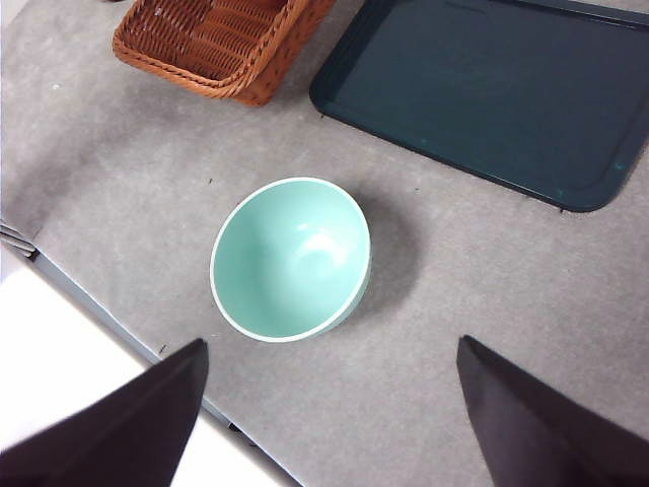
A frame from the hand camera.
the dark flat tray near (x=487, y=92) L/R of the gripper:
right
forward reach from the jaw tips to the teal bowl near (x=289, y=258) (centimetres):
23
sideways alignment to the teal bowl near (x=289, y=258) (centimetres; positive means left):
3
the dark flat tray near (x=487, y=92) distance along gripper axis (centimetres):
28
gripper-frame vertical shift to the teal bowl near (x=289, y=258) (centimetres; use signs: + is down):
7
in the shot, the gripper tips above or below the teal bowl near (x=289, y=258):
below
